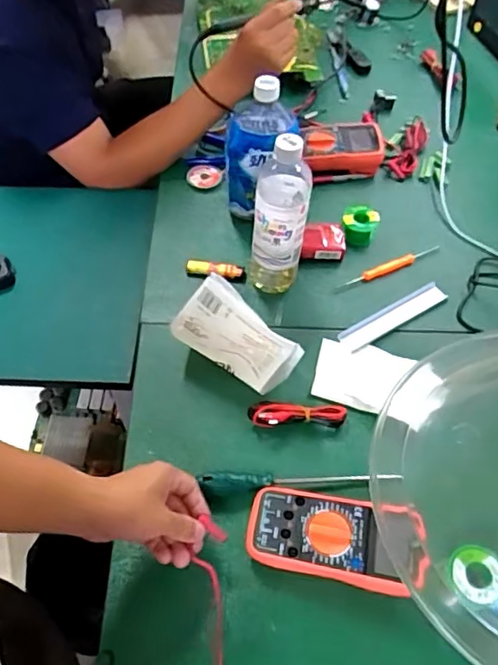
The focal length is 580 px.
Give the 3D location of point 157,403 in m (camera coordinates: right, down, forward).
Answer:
(-0.110, 0.085, 0.685)

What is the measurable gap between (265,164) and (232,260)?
0.137 m

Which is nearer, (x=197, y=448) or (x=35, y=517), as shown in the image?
(x=35, y=517)

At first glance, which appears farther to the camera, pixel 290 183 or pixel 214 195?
pixel 214 195

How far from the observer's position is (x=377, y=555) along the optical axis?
56.8 centimetres

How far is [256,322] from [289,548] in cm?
23.7

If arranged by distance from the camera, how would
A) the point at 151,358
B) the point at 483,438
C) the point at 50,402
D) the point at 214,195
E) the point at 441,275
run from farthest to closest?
the point at 50,402 → the point at 214,195 → the point at 441,275 → the point at 151,358 → the point at 483,438

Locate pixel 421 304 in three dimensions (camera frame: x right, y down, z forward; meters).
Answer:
(0.228, -0.037, 0.783)

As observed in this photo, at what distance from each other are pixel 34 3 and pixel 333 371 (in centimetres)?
69.1

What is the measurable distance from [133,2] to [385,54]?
1.731 metres

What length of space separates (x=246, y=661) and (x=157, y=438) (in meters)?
0.247

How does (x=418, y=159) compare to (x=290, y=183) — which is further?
(x=418, y=159)

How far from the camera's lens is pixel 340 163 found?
0.919 metres

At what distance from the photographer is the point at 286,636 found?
1.855 ft

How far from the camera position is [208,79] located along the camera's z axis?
0.858 meters

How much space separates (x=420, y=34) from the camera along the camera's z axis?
1.146 meters

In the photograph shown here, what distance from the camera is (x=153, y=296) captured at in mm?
791

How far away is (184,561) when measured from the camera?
55.1 centimetres

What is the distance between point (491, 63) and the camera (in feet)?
3.646

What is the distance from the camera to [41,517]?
0.459m

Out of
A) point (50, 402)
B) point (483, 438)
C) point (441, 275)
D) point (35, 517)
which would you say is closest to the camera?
point (35, 517)

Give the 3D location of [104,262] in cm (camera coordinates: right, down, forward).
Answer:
(-21.4, -10.3, 84.5)

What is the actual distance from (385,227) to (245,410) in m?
0.365
